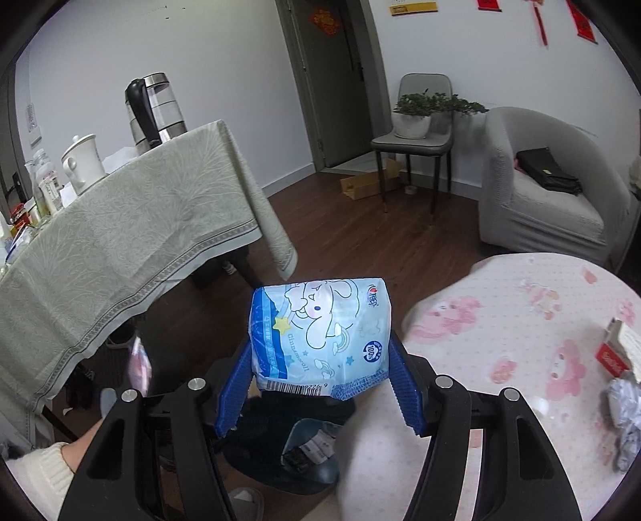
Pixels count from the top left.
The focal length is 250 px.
Work out how far the point at (108, 254) is from the camera's viewpoint. Round it. Answer in a sentence.
=> The point at (108, 254) sits about 34cm away.
What distance is there between the light-blue cartoon-printed tissue pack at (321, 337) and the pink-patterned round table at (521, 321)? Round it. Tell me briefly.
=> Approximately 21cm.
please estimate depth for the pink-patterned round table at (521, 321)
Round it. Tell me briefly.
=> Around 18cm.
What's the depth of the light-blue cartoon-printed tissue pack at (321, 337) in this frame? Round it. Tell me briefly.
=> 11cm.
